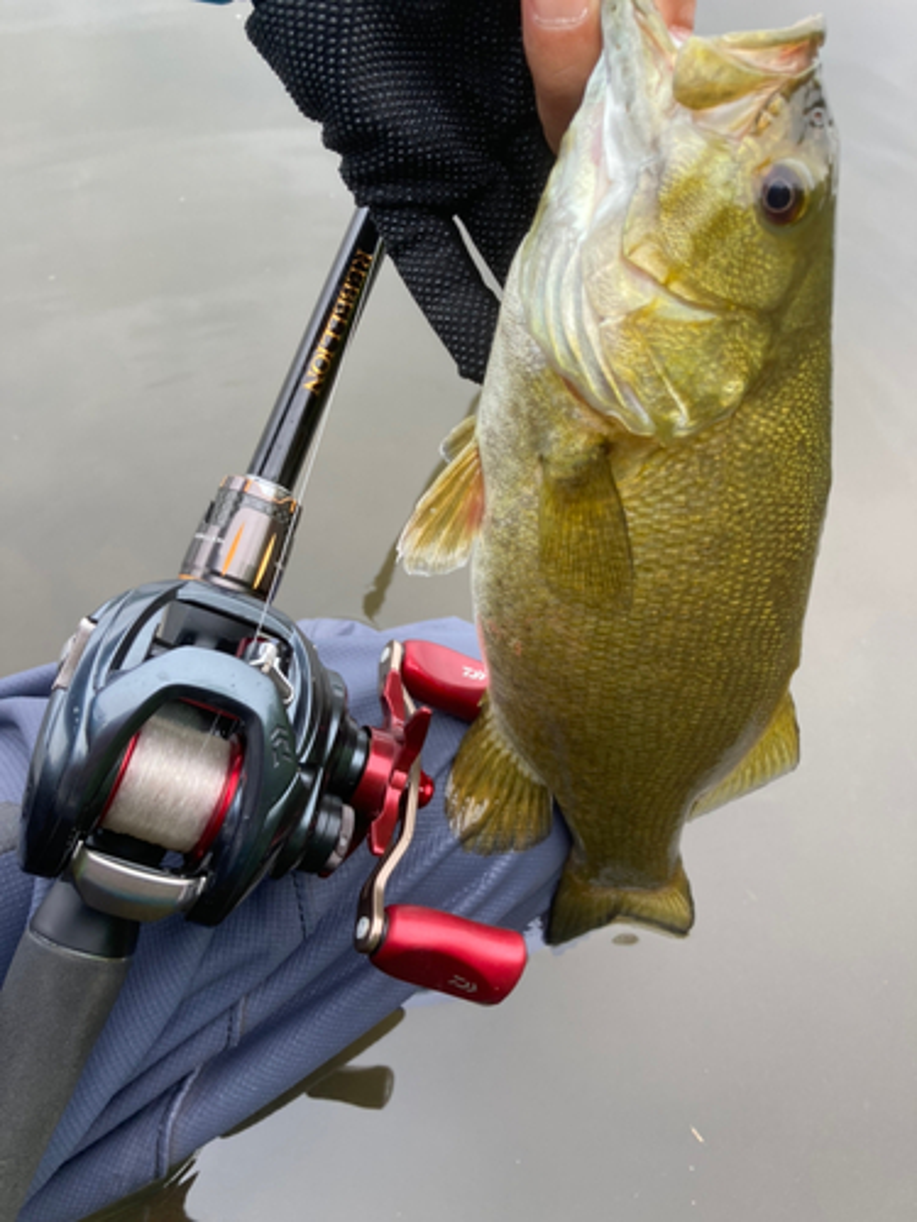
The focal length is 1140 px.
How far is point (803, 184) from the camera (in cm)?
25.4
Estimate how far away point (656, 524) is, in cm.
27.2
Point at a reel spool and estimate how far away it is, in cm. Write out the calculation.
Location: (177, 780)
Endpoints: (143, 839), (213, 712)
Span in pixels = sqrt((213 - 143)^2 + (839 - 712)^2) = 145 px
Real span ≈ 2.9 cm
Distance = focal length * real span / span in pixels = 1140 * 2.9 / 145 = 22.8 cm
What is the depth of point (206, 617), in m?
0.263
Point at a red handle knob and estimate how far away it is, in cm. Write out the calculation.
Location: (451, 954)
Endpoints: (382, 939), (522, 971)
Span in pixels = sqrt((522 - 382)^2 + (971 - 939)^2) = 144 px
Real span ≈ 3.4 cm
Distance = focal length * real span / span in pixels = 1140 * 3.4 / 144 = 26.9 cm
